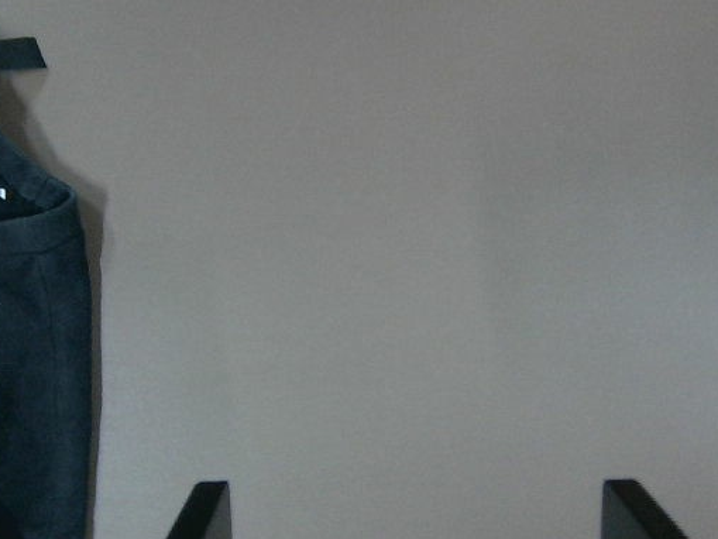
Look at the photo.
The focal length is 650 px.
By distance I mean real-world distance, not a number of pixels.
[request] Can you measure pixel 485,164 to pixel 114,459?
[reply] roughly 216 mm
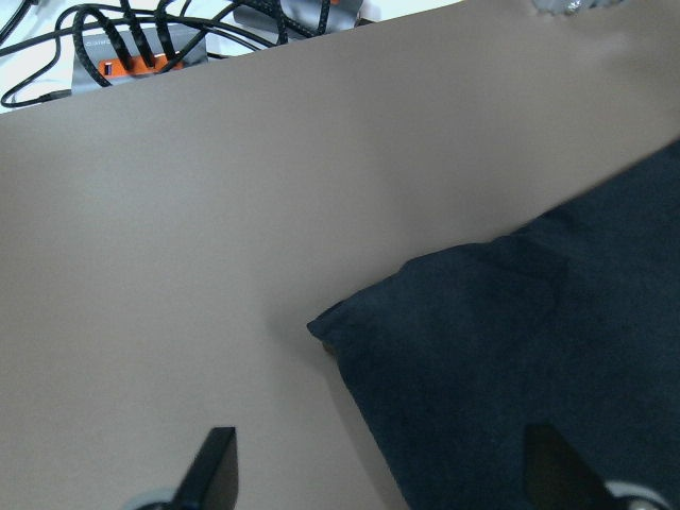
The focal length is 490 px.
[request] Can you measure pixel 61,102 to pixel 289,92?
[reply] roughly 137 mm
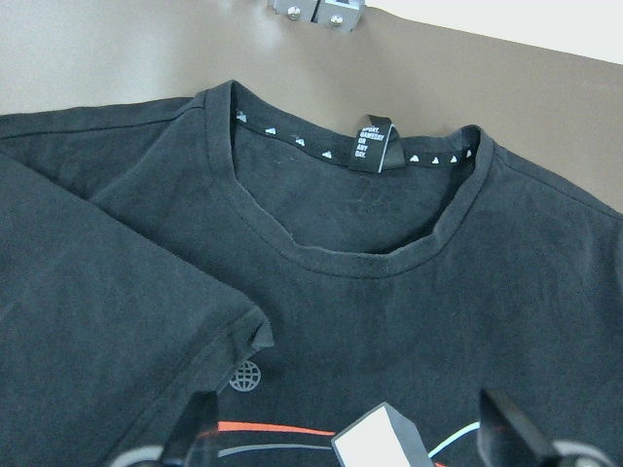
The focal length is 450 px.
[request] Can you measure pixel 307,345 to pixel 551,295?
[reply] roughly 186 mm
